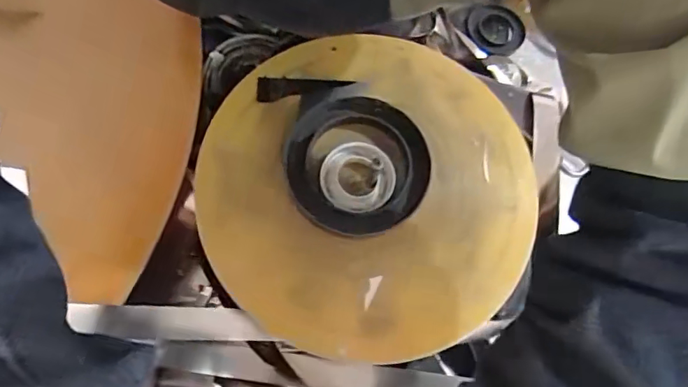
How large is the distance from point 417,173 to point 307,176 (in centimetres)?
10.8

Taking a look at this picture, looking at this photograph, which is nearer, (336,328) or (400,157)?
(336,328)

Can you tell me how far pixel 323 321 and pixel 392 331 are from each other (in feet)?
0.209

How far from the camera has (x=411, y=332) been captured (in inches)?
17.51

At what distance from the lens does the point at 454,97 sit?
517mm

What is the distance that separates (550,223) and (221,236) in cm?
33.7

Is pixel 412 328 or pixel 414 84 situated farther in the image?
pixel 414 84

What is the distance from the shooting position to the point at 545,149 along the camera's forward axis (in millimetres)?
543

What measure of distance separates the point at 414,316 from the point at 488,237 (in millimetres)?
109

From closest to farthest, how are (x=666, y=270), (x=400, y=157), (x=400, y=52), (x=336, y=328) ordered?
(x=666, y=270) → (x=336, y=328) → (x=400, y=157) → (x=400, y=52)

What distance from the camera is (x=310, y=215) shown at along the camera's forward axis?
0.461m

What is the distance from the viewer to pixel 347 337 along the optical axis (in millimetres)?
440

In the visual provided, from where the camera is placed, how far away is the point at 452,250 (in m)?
0.472

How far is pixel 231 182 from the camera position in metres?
0.462

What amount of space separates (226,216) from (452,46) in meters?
0.669

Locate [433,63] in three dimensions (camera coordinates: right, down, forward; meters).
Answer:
(0.098, -0.142, 0.535)

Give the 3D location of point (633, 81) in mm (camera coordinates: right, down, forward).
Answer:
(135, -52, 227)

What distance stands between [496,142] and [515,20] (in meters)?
0.565

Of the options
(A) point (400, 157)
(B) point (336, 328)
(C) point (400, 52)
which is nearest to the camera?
(B) point (336, 328)

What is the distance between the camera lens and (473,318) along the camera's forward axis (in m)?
0.449

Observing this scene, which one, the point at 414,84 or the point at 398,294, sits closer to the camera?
the point at 398,294

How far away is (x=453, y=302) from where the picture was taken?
1.493 ft

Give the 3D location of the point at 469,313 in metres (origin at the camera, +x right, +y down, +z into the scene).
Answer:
(0.116, 0.111, 0.451)
